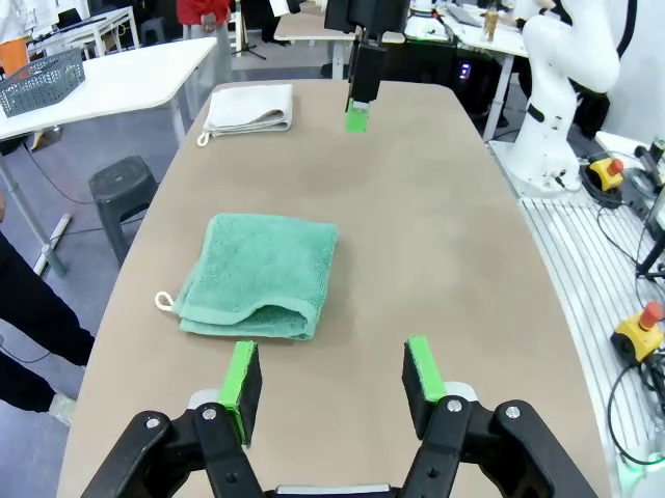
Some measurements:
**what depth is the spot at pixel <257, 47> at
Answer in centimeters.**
364.9 cm

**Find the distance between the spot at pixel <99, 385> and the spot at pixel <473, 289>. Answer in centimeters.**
46.9 cm

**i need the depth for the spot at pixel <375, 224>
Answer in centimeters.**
53.1 cm

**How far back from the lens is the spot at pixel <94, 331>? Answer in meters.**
1.397 m

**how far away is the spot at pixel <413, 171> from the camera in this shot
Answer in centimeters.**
61.9 cm

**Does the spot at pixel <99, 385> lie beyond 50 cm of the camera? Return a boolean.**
false

